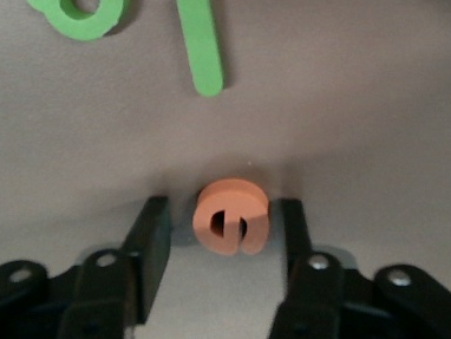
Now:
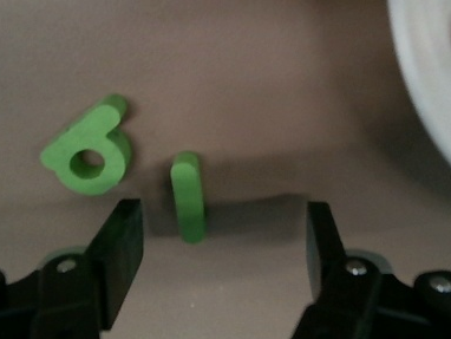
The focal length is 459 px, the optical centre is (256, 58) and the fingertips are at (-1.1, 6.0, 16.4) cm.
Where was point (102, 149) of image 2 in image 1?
out of view
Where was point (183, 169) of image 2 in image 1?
out of view
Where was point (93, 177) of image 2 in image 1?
[88, 17]
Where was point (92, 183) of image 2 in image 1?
[88, 24]
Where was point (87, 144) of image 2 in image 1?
out of view
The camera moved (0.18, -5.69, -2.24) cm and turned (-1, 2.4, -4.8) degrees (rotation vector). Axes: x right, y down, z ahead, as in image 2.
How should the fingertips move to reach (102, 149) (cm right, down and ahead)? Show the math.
Same point in image 1: out of view, so can't triangulate
Depth ≈ 14.5 cm
Right of the camera = (x − centre x) × depth / focal length = (102 − 256) × 14.5 / 459 = -4.9 cm
Down from the camera = (y − centre y) × depth / focal length = (149 − 58) × 14.5 / 459 = 2.9 cm
From the fingertips = (right, down, depth) − fingertips = (-4.9, 2.9, 14.5) − (-1.1, 6.0, 16.4) = (-3.8, -3.1, -1.9) cm
Is that point where the fingertips would close? no
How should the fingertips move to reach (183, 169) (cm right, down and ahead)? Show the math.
Same point in image 1: out of view, so can't triangulate
Depth ≈ 14.8 cm
Right of the camera = (x − centre x) × depth / focal length = (183 − 256) × 14.8 / 459 = -2.4 cm
Down from the camera = (y − centre y) × depth / focal length = (169 − 58) × 14.8 / 459 = 3.6 cm
From the fingertips = (right, down, depth) − fingertips = (-2.4, 3.6, 14.8) − (-1.1, 6.0, 16.4) = (-1.3, -2.4, -1.6) cm
Is that point where the fingertips would close? no
